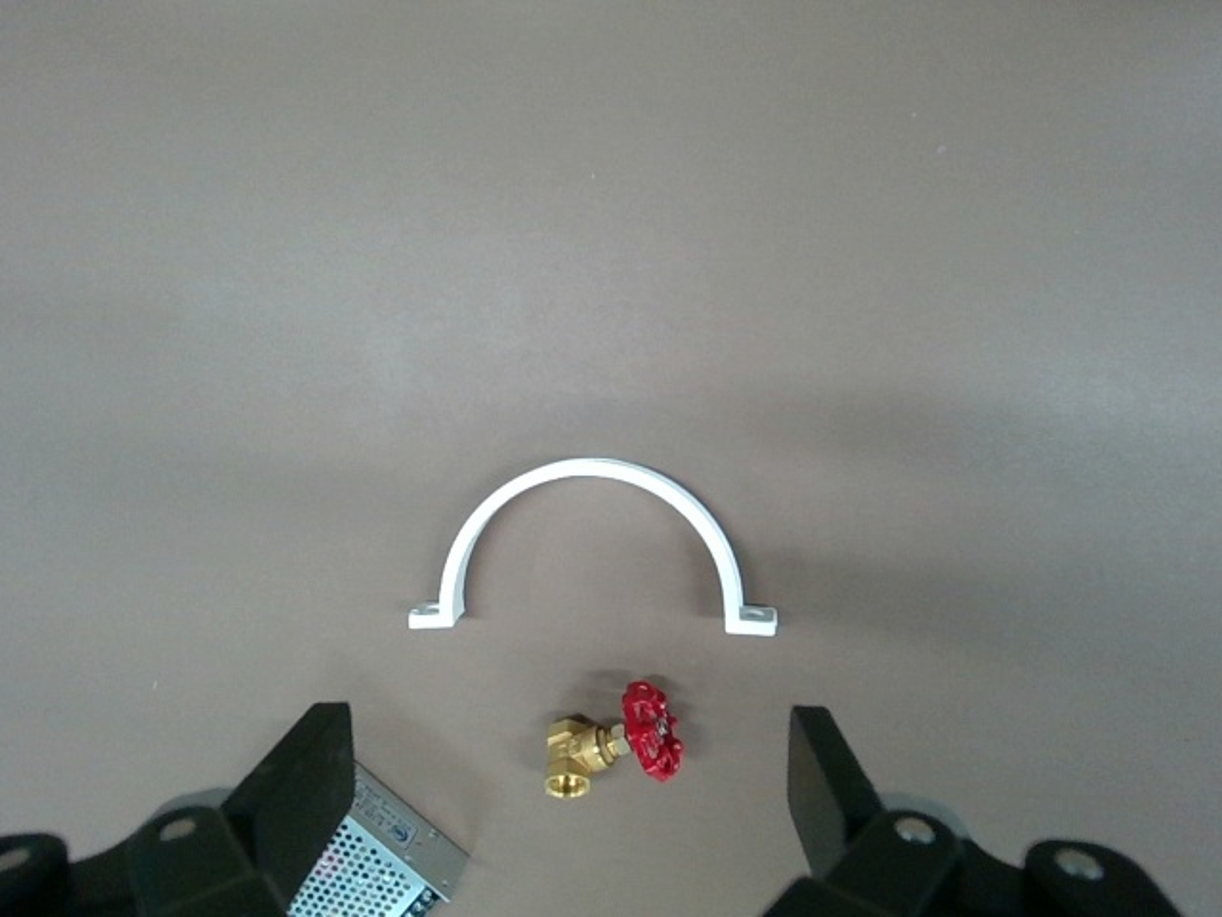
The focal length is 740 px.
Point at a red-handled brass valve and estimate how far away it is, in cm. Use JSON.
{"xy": [583, 746], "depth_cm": 40.1}
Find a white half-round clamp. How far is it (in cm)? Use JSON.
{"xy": [745, 619], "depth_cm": 38.6}
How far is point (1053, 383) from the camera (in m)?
0.38
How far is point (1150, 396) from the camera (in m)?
0.37
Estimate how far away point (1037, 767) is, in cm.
40.2
